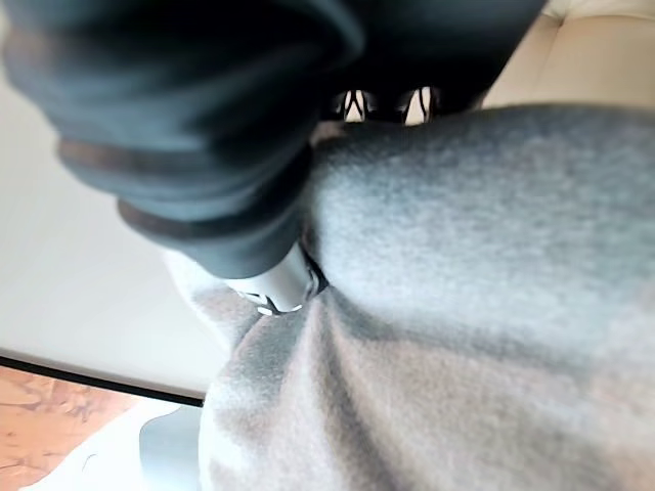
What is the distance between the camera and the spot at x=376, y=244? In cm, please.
8.5 centimeters
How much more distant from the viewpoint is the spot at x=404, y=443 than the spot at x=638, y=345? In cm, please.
2.9 centimeters
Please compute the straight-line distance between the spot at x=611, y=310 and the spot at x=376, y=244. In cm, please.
5.0 centimeters
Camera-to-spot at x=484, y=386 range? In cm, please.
8.1 centimeters
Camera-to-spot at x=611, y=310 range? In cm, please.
6.5 centimeters
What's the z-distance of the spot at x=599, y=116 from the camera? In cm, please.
6.1 centimeters
